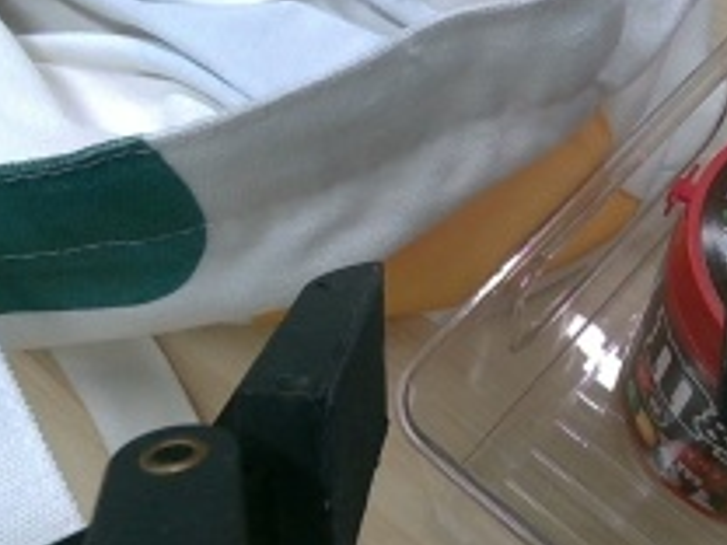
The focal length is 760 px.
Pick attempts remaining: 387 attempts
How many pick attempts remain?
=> There are 387 pick attempts remaining.
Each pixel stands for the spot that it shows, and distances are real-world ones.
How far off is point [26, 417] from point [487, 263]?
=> 10.3 cm.
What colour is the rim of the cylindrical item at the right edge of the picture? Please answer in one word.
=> Red
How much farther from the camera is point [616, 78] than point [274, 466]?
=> 6.3 cm.
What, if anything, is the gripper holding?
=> The gripper does not appear to be holding anything.
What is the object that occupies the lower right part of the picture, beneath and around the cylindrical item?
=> It is a clear plastic tray or container.
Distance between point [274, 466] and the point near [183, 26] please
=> 20.7 cm.
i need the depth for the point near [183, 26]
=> 25.1 cm.
